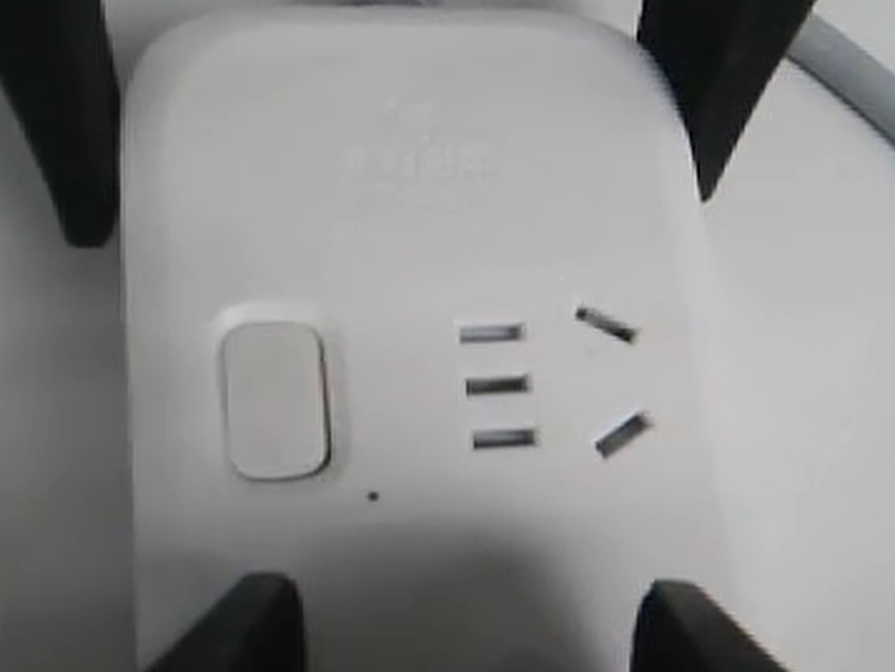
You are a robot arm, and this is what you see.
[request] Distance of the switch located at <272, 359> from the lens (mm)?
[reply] 136 millimeters.
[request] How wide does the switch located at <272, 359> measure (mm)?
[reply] 11 millimeters.
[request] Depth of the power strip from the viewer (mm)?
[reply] 142 millimeters.
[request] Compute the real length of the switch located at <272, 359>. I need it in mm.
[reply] 18 millimeters.
